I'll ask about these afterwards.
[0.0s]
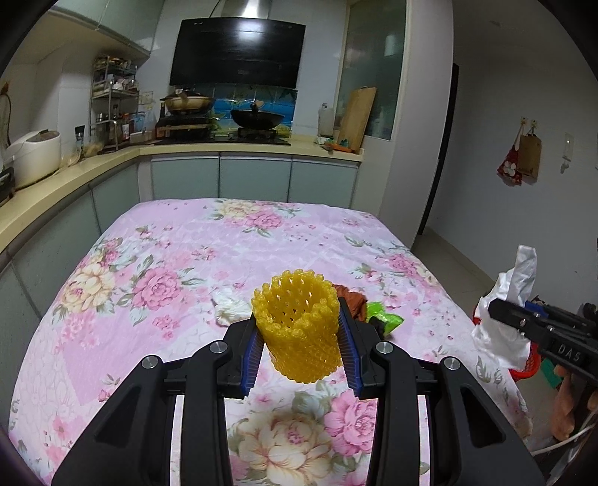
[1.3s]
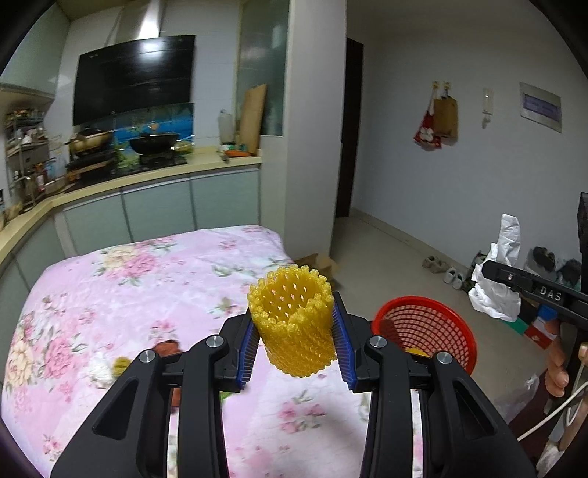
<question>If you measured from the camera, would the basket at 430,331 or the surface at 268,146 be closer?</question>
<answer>the basket at 430,331</answer>
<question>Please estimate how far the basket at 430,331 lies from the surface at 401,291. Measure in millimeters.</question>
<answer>1126 millimeters</answer>
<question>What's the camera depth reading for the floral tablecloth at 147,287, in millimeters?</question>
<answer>348 millimeters</answer>
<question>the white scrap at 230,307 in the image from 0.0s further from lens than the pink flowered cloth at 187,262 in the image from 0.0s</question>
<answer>no</answer>
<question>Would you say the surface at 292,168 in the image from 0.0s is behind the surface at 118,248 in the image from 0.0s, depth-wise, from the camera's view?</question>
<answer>yes</answer>
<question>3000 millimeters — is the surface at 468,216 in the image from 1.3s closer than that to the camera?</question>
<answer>yes</answer>
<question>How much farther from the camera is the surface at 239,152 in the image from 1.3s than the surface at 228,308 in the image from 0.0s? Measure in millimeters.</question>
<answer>919 millimeters</answer>
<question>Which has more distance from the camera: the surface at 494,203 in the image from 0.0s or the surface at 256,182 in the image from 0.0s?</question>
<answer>the surface at 494,203 in the image from 0.0s</answer>
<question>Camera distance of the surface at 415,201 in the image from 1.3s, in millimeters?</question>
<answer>1858 millimeters</answer>
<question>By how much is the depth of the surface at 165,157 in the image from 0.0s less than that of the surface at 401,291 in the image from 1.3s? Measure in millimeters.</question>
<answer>477 millimeters</answer>
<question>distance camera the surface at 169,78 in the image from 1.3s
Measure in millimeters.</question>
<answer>985 millimeters</answer>
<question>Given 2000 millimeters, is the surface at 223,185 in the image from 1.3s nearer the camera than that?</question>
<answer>yes</answer>
